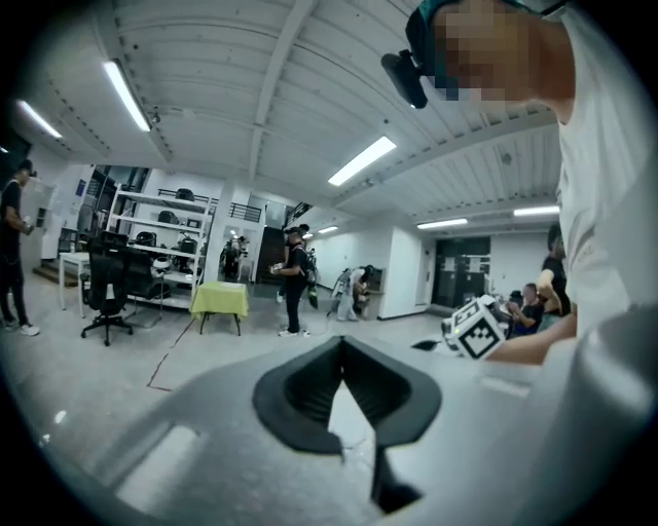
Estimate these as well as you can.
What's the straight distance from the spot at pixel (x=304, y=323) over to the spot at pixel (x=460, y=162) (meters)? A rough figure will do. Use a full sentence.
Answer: The straight-line distance between the spot at pixel (x=304, y=323) and the spot at pixel (x=460, y=162) is 3.6 m.
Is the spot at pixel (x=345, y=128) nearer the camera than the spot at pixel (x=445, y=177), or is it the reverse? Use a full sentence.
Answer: Comparing how far the spot at pixel (x=345, y=128) and the spot at pixel (x=445, y=177) are from the camera, the nearer is the spot at pixel (x=345, y=128).
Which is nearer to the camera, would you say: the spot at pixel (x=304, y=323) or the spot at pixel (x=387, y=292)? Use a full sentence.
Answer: Between the spot at pixel (x=304, y=323) and the spot at pixel (x=387, y=292), the one closer to the camera is the spot at pixel (x=304, y=323).
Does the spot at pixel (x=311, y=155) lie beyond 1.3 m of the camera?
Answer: yes
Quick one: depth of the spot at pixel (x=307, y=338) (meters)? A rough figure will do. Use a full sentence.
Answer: The spot at pixel (x=307, y=338) lies at roughly 2.2 m from the camera.
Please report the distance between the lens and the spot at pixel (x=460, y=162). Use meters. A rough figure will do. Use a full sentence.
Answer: From the viewpoint of this photo, the spot at pixel (x=460, y=162) is 1.7 m away.
